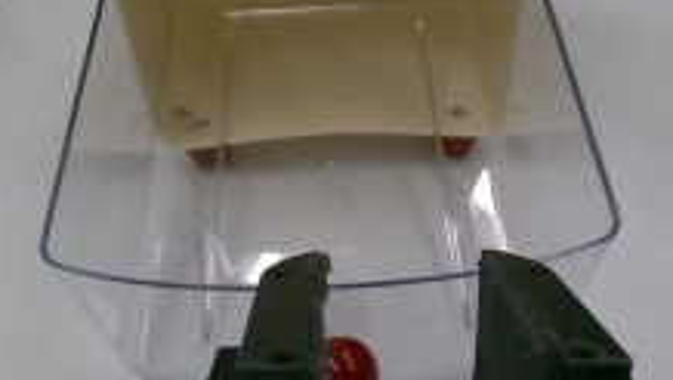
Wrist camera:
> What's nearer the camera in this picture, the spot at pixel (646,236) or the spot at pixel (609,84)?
Looking at the spot at pixel (646,236) and the spot at pixel (609,84), what sits nearer the lens is the spot at pixel (646,236).
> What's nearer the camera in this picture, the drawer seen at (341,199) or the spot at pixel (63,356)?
Looking at the drawer seen at (341,199) and the spot at pixel (63,356), what sits nearer the lens is the spot at pixel (63,356).
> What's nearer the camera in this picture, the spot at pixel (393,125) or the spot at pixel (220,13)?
Looking at the spot at pixel (393,125) and the spot at pixel (220,13), what sits nearer the lens is the spot at pixel (393,125).
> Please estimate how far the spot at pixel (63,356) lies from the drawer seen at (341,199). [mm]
In the real scene, the spot at pixel (63,356) and the drawer seen at (341,199) are separated by 106mm, point to point.
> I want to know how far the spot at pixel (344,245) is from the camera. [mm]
The spot at pixel (344,245) is at a depth of 224mm.
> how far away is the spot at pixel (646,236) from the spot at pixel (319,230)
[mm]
A string stretched from the spot at pixel (319,230) to the spot at pixel (646,236) would measure 110mm.
